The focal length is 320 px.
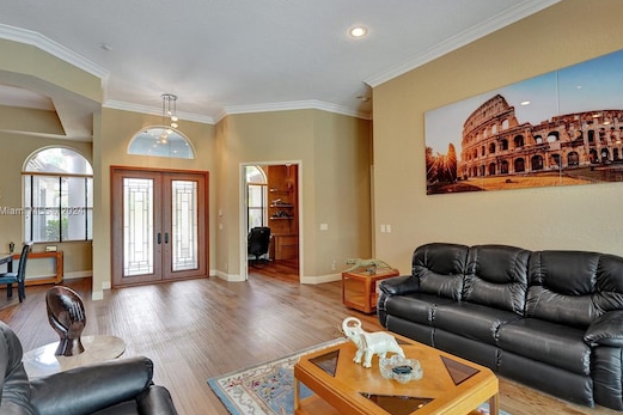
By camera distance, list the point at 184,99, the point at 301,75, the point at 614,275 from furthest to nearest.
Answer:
1. the point at 184,99
2. the point at 301,75
3. the point at 614,275

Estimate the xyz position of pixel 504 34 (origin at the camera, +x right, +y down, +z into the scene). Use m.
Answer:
(2.12, -1.91, 3.56)

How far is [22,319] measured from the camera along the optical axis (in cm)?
420

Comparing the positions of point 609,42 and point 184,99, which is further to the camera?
point 184,99

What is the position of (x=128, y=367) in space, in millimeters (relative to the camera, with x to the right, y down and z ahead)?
(-925, 810, 1625)

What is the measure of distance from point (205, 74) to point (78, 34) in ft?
5.23

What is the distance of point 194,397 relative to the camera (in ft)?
7.86

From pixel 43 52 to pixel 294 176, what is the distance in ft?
20.9

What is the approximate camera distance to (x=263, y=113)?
21.0 ft

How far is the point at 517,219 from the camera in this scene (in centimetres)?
345

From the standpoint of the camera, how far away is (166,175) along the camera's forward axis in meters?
6.68

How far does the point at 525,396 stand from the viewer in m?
2.33

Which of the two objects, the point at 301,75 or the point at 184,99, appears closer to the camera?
the point at 301,75

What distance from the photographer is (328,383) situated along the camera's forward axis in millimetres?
1770

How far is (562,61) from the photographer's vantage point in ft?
10.2

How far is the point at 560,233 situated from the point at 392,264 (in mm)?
2193

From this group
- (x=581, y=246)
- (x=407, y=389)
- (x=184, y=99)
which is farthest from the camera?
(x=184, y=99)

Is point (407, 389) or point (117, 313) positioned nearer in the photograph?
point (407, 389)

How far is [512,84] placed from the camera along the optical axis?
346 cm

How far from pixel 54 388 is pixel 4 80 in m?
4.15

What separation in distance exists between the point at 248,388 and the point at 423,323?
5.68ft

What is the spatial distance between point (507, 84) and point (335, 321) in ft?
11.0

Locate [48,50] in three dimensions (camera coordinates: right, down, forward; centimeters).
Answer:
(-320, -190, 396)
